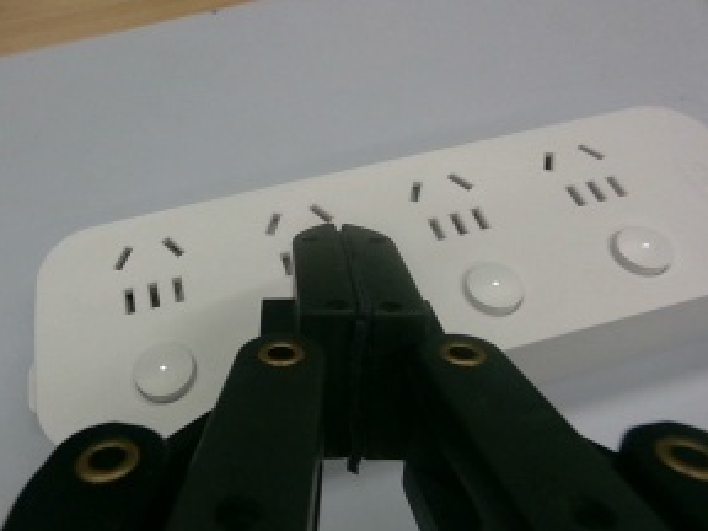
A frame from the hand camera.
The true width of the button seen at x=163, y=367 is 14 mm.
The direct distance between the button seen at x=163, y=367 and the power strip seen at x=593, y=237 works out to 118 mm.
